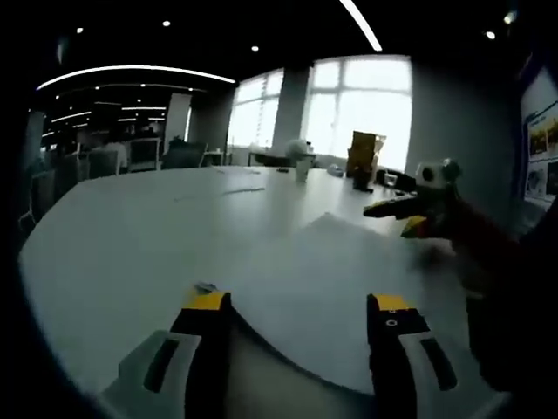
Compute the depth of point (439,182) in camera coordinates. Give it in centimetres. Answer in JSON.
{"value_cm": 25.3}

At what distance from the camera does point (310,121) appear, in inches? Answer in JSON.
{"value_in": 107.3}

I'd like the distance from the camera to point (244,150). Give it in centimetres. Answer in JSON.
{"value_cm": 370.1}

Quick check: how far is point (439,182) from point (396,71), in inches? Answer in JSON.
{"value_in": 105.9}

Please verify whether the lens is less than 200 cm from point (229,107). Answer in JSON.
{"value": false}

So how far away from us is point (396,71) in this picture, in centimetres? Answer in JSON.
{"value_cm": 173.7}

